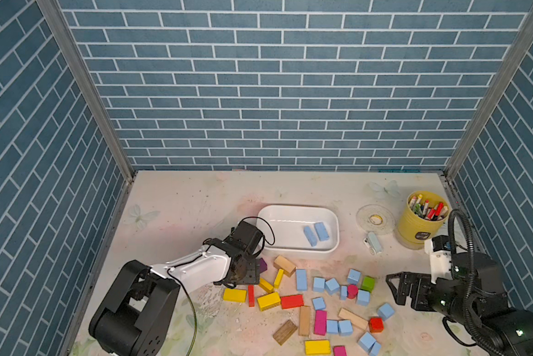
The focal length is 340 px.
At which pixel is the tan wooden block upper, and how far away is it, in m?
(281, 262), 0.975 m
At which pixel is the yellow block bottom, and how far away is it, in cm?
(312, 347), 84.2 cm
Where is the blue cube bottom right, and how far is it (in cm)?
(366, 341), 83.2 cm
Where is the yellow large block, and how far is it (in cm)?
(266, 302), 89.6 cm
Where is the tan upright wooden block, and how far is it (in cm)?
(304, 318), 88.9 cm
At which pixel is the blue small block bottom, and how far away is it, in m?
(375, 347), 0.826 m
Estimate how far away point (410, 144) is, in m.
1.181
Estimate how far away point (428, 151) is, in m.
1.204
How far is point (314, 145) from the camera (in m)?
1.180
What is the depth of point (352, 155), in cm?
122.7
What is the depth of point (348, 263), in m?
1.000
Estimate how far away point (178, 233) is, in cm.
107.7
